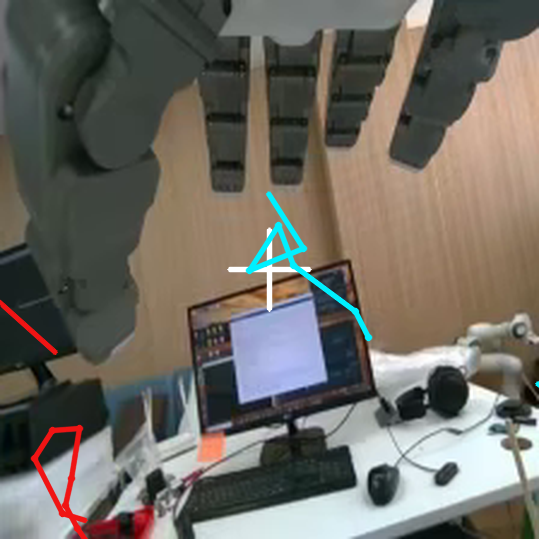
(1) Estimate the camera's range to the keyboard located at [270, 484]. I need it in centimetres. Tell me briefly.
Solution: Approximately 80.6cm.
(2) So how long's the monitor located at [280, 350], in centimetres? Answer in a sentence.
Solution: I'd guess 52.0cm.
